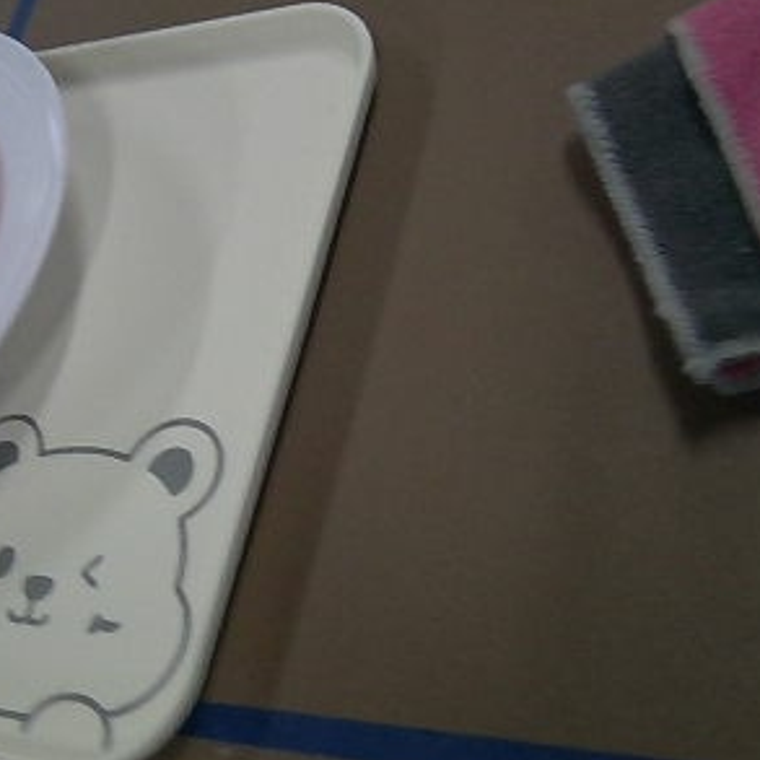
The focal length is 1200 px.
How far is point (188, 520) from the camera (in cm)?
35.0
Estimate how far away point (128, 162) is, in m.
0.43
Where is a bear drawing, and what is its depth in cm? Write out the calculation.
Location: (42, 600)
Edge pixels: (19, 721), (74, 446)
Size in pixels = √((74 - 19)² + (721 - 446)²) = 280 px
Real size ≈ 8.7 cm
Distance = focal length · real size / size in pixels = 1200 · 8.7 / 280 = 37.3 cm
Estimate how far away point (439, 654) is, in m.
0.30
